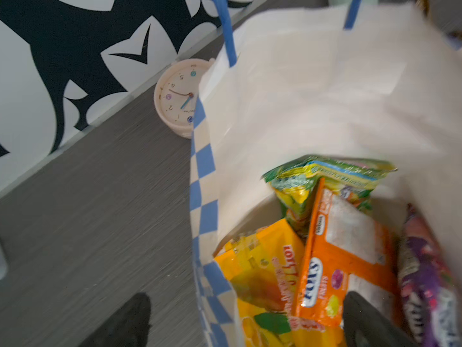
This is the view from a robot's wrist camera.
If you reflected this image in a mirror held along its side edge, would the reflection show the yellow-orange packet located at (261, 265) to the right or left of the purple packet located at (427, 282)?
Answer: right
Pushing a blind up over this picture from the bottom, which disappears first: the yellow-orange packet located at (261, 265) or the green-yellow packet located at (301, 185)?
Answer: the yellow-orange packet
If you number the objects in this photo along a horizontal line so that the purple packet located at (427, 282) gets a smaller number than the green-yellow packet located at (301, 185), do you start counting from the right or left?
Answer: right
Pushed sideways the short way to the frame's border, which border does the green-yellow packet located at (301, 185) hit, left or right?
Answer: right
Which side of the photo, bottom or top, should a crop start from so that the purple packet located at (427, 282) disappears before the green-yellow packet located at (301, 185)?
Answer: bottom
